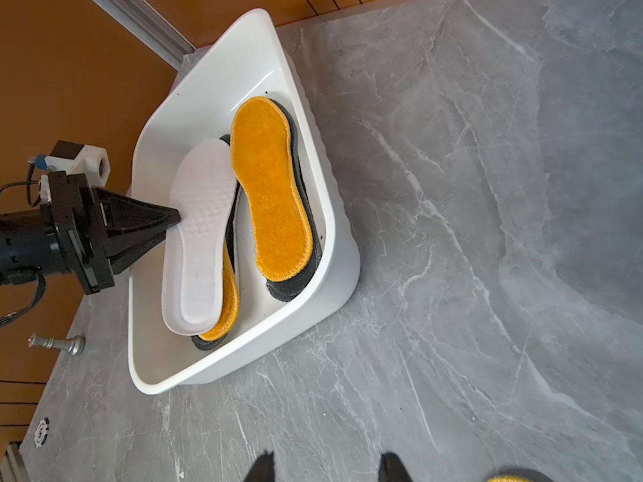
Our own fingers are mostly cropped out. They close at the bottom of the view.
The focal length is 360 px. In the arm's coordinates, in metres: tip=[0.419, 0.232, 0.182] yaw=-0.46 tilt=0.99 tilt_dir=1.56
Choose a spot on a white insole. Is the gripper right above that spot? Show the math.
White insole: pixel (202, 222)
Where the gripper would land: (477, 448)
Offset right in the picture ≈ -0.245 m
Offset up in the picture ≈ 0.204 m
Picture right, in the arm's axes = (cos(yaw), sin(yaw)) = (cos(-0.46), sin(-0.46)) = (0.896, -0.444)
Picture up, in the arm's axes = (-sin(yaw), cos(yaw)) = (0.444, 0.896)
Move = offset right × picture right + offset up × picture up = -0.245 × (0.896, -0.444) + 0.204 × (0.444, 0.896) = (-0.129, 0.292) m
New position = tip + move = (0.419, 0.232) + (-0.129, 0.292) = (0.290, 0.524) m
Length of the move = √((-0.129)² + 0.292²) = 0.319 m
Lined up (within 0.02 m)? 0.319 ≥ 0.02, so no
